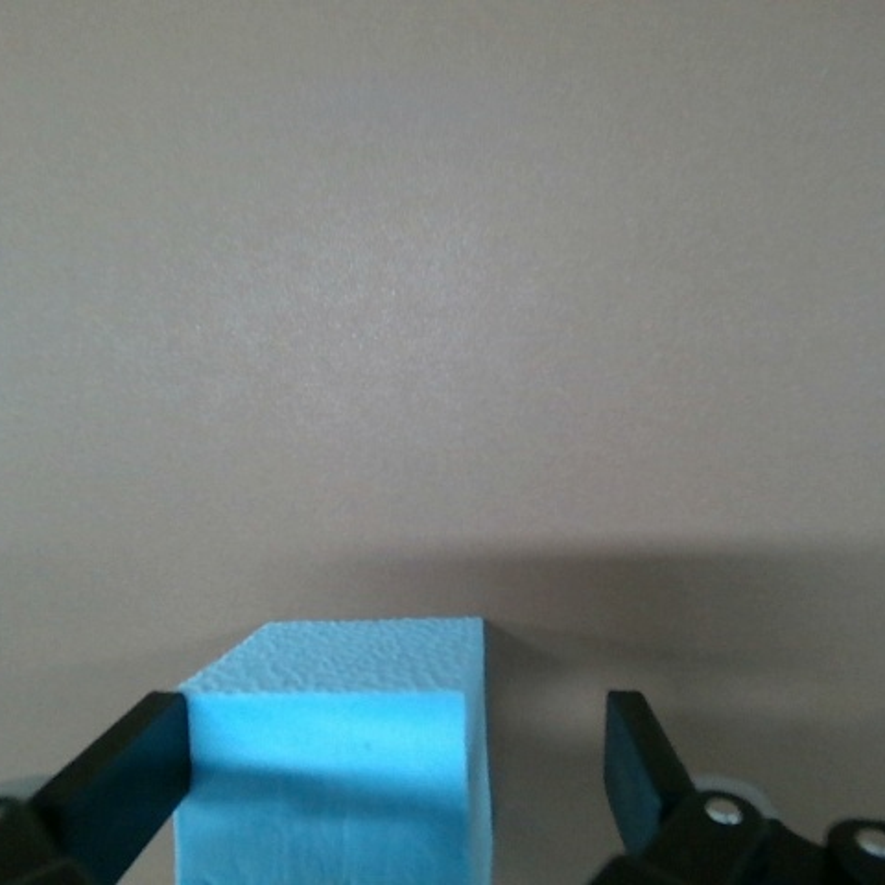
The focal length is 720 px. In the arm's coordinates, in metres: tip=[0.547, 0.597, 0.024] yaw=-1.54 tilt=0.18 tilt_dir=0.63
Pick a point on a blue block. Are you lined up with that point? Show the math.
Blue block: pixel (338, 732)
Going straight down, the gripper lands at: (403, 705)
Error right in the image ≈ -0.008 m
Error up in the image ≈ 0.003 m
Image right, in the arm's axes = (cos(yaw), sin(yaw)) = (cos(-1.54), sin(-1.54)) = (0.031, -1.000)
Image up, in the arm's axes = (-sin(yaw), cos(yaw)) = (1.000, 0.031)
Move = error right × image right + error up × image up = -0.008 × (0.031, -1.000) + 0.003 × (1.000, 0.031) = (0.003, 0.008) m
Target = tip + move = (0.547, 0.597) + (0.003, 0.008) = (0.550, 0.605) m
Distance to move = √(0.003² + 0.008²) = 0.009 m
Lined up (within 0.02 m)? 0.009 < 0.02, so yes
